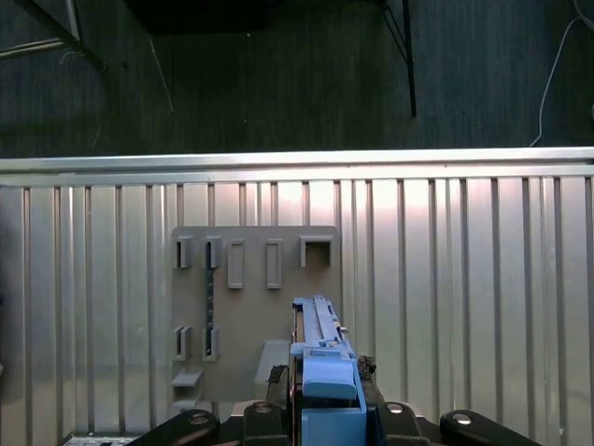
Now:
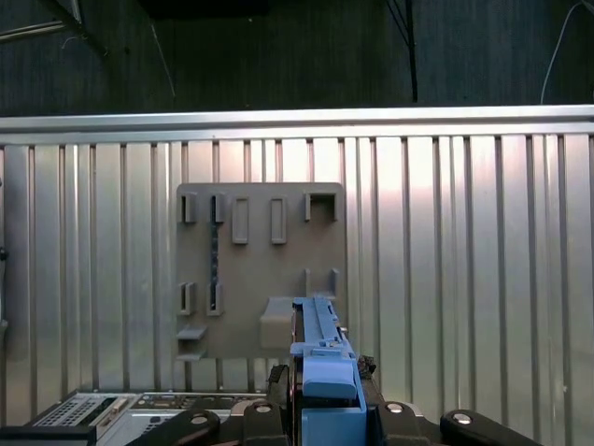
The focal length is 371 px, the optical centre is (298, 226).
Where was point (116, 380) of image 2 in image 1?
[111, 423]
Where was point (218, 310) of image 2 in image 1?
[213, 356]
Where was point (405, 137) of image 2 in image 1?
[401, 180]
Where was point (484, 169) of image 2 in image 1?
[480, 211]
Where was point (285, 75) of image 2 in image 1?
[283, 90]
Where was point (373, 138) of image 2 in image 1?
[369, 181]
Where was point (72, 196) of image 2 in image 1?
[67, 239]
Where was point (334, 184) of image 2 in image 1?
[330, 228]
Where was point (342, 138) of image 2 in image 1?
[338, 181]
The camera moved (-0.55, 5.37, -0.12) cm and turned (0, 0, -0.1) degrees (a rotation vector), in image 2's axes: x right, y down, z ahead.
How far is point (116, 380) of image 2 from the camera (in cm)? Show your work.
In image 1: (111, 423)
Lens distortion: small
Without the rotation = (111, 423) rotated by (0, 0, 0.1) degrees = (111, 423)
Parallax in y = 423 − 380 = 43 px
Pixels from centre = 423 − 226 = 197 px
Depth = (focal length × move down − pixels from centre × move ahead) ÷ parallax = (371 × 5.37 − 197 × (-0.12)) ÷ 43 = (1992.27 − (-23.64)) ÷ 43 = 2015.91 ÷ 43 = 46.9 cm
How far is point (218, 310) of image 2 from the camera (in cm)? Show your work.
In image 1: (213, 356)
Lens distortion: small
Without the rotation = (213, 356) rotated by (0, 0, 0.1) degrees = (213, 356)
Parallax in y = 356 − 310 = 46 px
Pixels from centre = 356 − 226 = 130 px
Depth = (focal length × move down − pixels from centre × move ahead) ÷ parallax = (371 × 5.37 − 130 × (-0.12)) ÷ 46 = (1992.27 − (-15.6)) ÷ 46 = 2007.87 ÷ 46 = 43.6 cm
